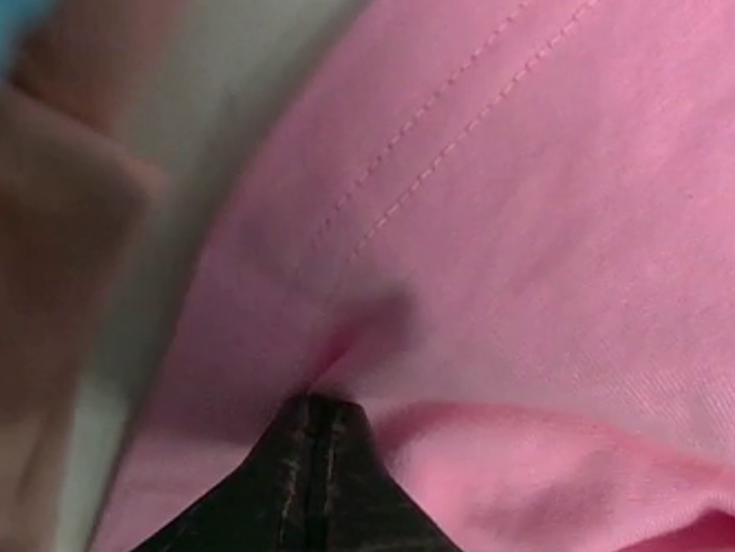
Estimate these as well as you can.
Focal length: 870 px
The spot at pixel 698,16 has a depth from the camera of 116 mm.
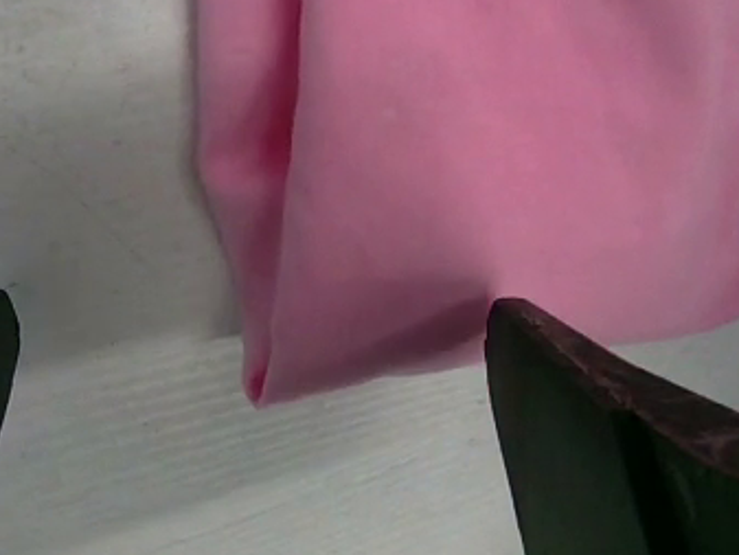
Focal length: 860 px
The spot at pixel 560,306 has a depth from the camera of 177 mm.
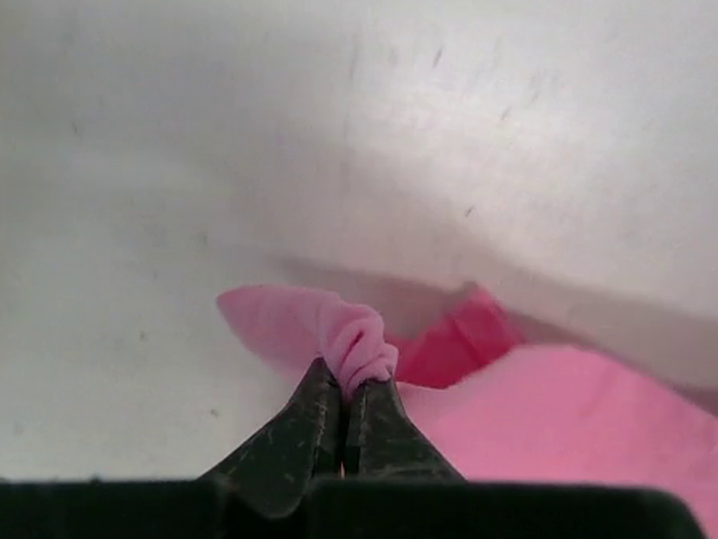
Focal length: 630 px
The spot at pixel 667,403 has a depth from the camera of 276 mm.
